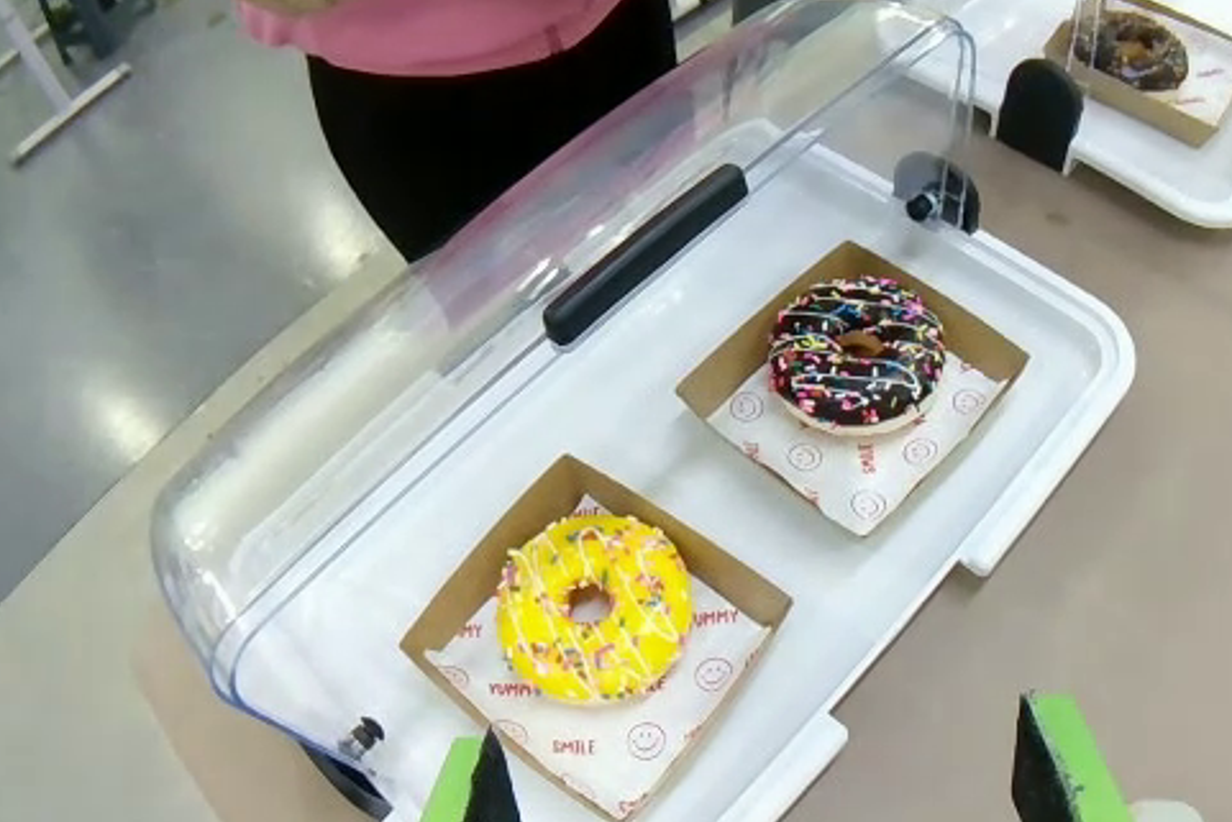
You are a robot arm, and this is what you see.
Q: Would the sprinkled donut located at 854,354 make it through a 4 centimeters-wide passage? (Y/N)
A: N
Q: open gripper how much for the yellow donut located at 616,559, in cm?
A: 9.1
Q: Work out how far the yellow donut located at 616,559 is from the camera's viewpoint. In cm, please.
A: 42.9
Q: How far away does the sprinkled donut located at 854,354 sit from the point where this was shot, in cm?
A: 47.3
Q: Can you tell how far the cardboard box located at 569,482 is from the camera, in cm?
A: 46.2
